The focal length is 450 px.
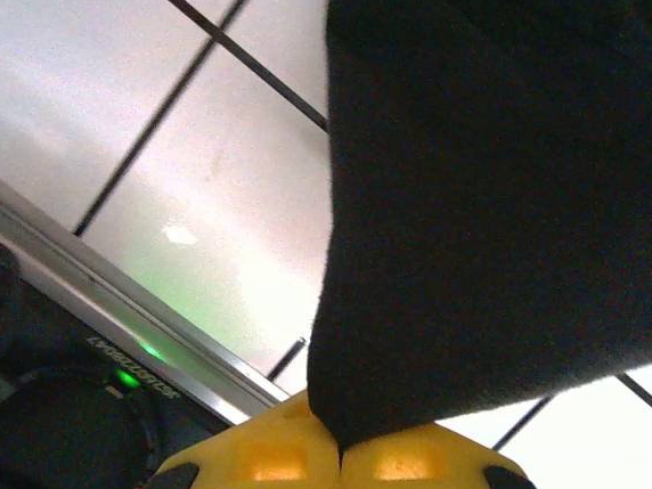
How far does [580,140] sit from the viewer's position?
0.155 meters

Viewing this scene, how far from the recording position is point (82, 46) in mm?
169

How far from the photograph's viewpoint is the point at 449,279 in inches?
6.16

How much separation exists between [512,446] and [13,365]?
0.218m

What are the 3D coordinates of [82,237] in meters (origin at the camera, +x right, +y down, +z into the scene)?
(-0.099, -0.003, 0.183)

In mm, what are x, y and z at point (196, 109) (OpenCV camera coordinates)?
(-49, -51, 172)

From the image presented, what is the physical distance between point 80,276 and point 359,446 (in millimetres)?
164

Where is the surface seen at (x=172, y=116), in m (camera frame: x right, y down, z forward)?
(-0.059, -0.049, 0.173)

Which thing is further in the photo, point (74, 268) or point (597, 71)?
point (74, 268)

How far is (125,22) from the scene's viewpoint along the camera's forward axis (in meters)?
0.167

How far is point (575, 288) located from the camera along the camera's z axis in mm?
150

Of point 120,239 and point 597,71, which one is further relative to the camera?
point 120,239

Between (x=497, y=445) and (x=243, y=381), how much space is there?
4.61 inches

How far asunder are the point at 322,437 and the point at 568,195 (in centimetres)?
12.7

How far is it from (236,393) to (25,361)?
0.086 m

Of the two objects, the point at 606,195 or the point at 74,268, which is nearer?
the point at 606,195

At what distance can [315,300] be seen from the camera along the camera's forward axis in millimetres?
186

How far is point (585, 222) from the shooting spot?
152 millimetres

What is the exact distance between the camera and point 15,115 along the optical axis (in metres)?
0.174

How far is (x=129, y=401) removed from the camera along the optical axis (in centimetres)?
18.0

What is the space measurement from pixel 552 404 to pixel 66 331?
0.686ft
